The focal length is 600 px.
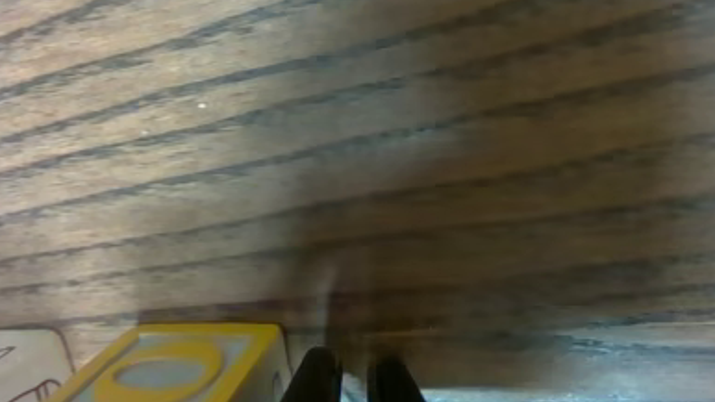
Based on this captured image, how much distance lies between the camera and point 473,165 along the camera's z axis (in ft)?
0.289

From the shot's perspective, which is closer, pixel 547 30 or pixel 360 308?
pixel 547 30

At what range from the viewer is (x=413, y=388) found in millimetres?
80

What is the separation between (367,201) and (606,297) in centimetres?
3.8

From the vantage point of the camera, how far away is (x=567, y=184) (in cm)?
8.5

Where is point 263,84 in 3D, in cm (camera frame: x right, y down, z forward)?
(-1.4, -1.8, 9.3)

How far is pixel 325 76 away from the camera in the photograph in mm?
90

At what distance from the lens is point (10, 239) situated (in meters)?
0.116

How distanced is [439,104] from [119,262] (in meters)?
0.065

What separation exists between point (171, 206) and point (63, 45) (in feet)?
0.106

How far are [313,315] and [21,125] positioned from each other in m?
0.062

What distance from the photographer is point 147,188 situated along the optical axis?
104mm

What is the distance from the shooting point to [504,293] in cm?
9.3

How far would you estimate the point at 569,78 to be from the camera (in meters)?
0.081

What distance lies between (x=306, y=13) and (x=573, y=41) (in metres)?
0.038

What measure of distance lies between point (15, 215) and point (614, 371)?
0.355ft

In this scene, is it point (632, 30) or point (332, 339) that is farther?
point (332, 339)

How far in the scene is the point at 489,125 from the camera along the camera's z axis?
0.281 ft

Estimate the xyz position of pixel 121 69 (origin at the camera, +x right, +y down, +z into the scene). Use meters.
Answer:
(-0.039, -0.022, 0.099)

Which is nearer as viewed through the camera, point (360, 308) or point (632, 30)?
point (632, 30)

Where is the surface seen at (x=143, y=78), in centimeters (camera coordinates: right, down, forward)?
(-3.5, -2.0, 9.8)
